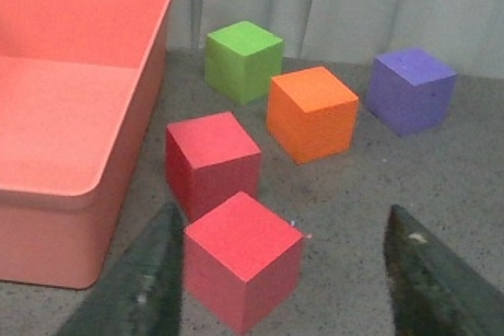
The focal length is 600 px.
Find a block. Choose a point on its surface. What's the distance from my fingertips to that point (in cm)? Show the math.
Where the fingertips would meet: pixel (281, 223), depth ~ 10.2 cm
Block: pixel (242, 249), depth ~ 39.3 cm
Forward = object depth - fingertip depth = 39.3 - 10.2 = 29.1 cm
Right of the fingertips ~ 0.5 cm
Down from the fingertips ~ 7.0 cm
Straight-line distance = sqrt(forward**2 + right**2 + down**2) = sqrt(29.1**2 + 0.5**2 + 7.0**2) = 29.9 cm
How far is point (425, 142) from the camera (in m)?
0.60
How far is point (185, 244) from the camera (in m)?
0.41
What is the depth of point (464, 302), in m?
0.07
